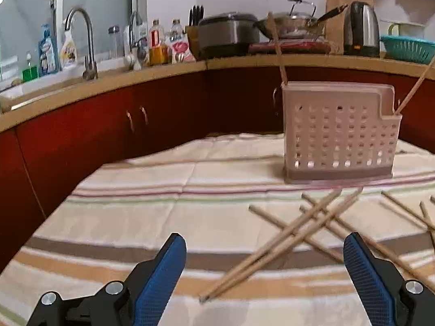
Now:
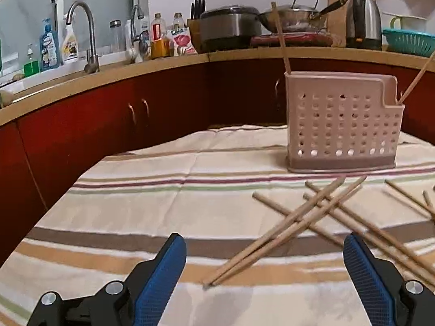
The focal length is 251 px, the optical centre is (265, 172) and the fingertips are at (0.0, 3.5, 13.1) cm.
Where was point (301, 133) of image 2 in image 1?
[298, 144]
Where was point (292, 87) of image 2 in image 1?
[288, 99]
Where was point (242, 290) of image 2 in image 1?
[238, 304]
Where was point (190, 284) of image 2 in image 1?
[188, 298]
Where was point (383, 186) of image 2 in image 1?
[379, 198]
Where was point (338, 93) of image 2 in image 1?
[334, 104]
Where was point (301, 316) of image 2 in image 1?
out of view
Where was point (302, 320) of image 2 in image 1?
out of view
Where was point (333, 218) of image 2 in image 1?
[329, 231]
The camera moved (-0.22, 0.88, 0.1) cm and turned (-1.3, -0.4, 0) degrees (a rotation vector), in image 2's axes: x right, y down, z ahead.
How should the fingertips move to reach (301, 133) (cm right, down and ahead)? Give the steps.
Match in image 1: (298, 144)
Lens distortion: small
Without the rotation = (298, 144) rotated by (1.3, 0.4, 0) degrees = (300, 138)
Disparity in y = 138 - 133 = 5 px, too small to triangulate
Estimated depth ≈ 35.9 cm
Right of the camera = (x - centre x) * depth / focal length = (301 - 265) * 35.9 / 251 = 5.1 cm
Down from the camera = (y - centre y) * depth / focal length = (133 - 172) * 35.9 / 251 = -5.6 cm
Offset = (right, down, depth) - fingertips = (5.1, -5.6, 35.9) - (0.0, 3.5, 13.1) = (5.1, -9.1, 22.8) cm
Is that point where the fingertips would close? no
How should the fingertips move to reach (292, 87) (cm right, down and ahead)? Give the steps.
Match in image 1: (288, 99)
Lens distortion: small
Without the rotation = (288, 99) rotated by (1.3, 0.4, 0) degrees = (290, 93)
Disparity in y = 93 - 87 = 6 px, too small to triangulate
Estimated depth ≈ 32.6 cm
Right of the camera ≈ 3.6 cm
Down from the camera ≈ -11.5 cm
Offset = (right, down, depth) - fingertips = (3.6, -11.5, 32.6) - (0.0, 3.5, 13.1) = (3.6, -15.0, 19.5) cm
Is that point where the fingertips would close? no
